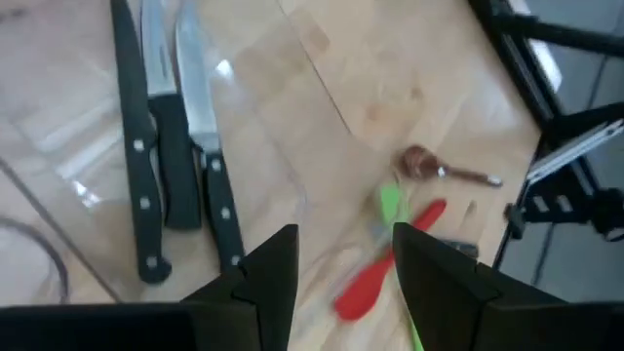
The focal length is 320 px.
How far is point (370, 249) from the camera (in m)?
0.32
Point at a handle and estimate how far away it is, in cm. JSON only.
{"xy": [182, 214], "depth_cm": 21.3}
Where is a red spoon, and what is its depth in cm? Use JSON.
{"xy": [354, 302], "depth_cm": 28.4}
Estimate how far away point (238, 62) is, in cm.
26.2
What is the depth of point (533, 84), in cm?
51.3
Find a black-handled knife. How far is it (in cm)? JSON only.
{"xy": [139, 133], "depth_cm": 20.7}
